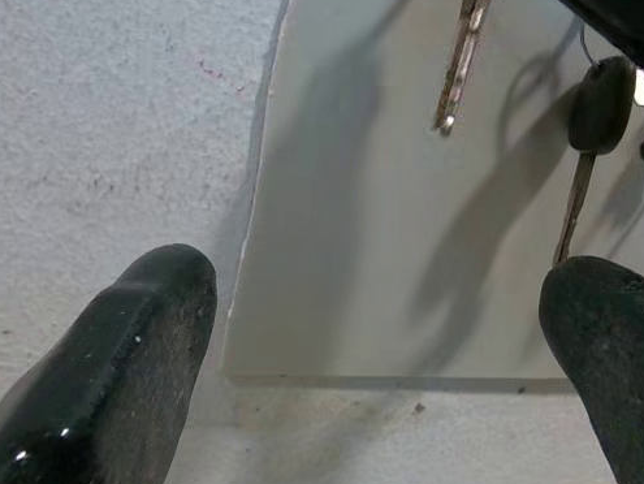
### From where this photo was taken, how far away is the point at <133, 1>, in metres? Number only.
0.153

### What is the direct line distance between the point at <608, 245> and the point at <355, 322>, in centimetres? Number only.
11.5

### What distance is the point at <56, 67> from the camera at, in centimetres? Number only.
15.5

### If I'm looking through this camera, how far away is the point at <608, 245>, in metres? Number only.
0.223

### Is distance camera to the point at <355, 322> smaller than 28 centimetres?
Yes

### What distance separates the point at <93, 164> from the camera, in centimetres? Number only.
16.7

